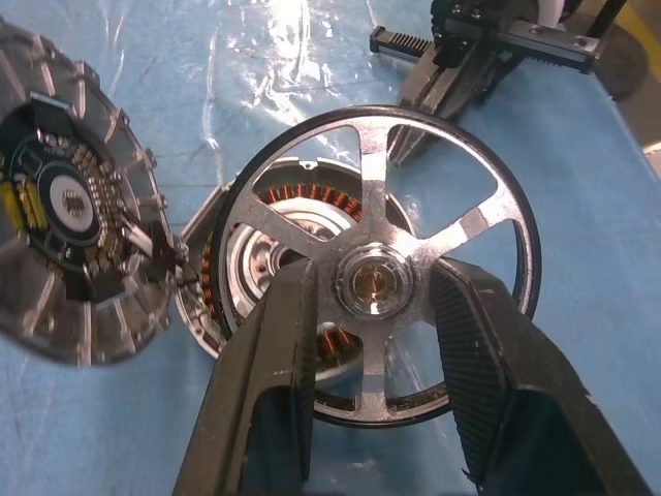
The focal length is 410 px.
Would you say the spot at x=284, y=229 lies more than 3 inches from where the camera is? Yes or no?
Yes.
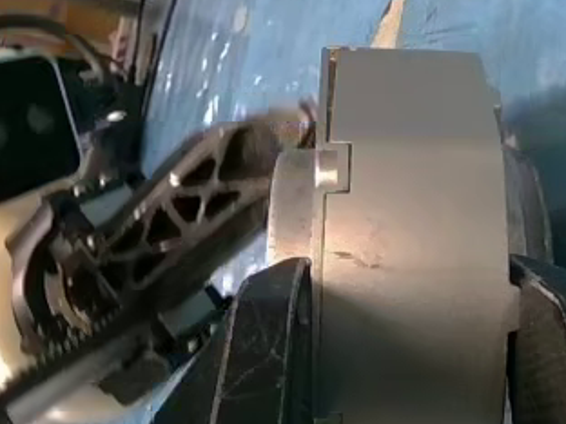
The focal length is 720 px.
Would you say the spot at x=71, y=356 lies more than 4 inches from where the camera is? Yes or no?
Yes.
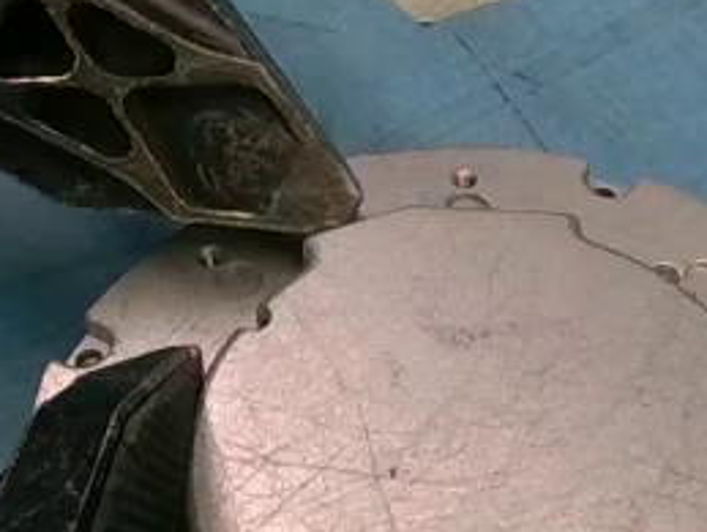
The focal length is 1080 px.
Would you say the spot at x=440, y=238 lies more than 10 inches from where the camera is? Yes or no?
No.
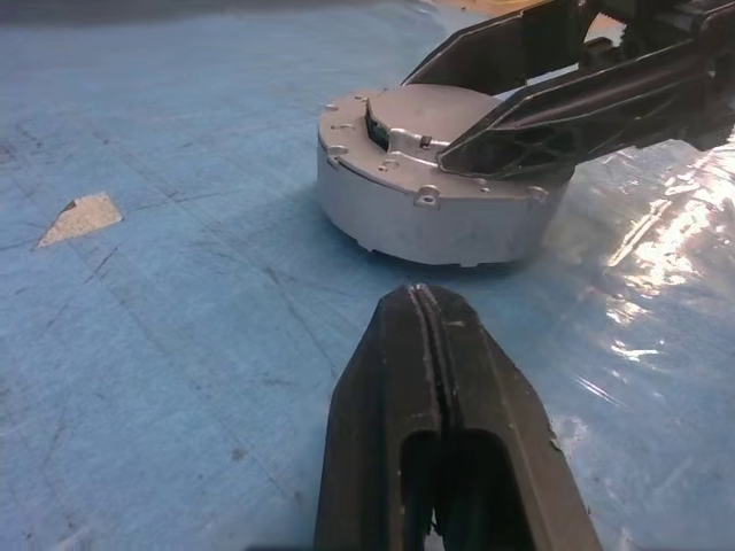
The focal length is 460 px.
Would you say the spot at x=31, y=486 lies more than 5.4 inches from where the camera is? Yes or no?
No.
